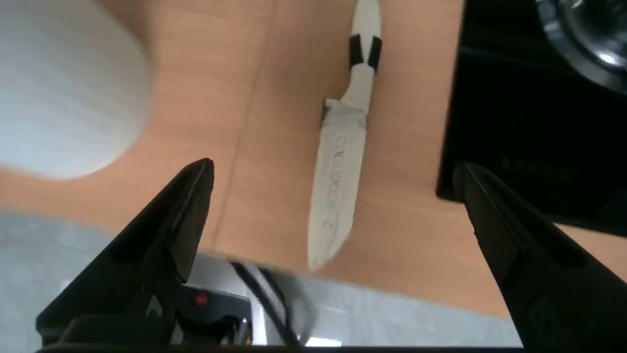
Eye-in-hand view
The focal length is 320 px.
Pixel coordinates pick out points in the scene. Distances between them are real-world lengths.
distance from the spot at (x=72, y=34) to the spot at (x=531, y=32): 38 cm
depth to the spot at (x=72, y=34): 24 cm
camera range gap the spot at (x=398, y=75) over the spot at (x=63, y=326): 24 cm
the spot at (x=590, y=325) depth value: 7 cm
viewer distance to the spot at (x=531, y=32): 29 cm
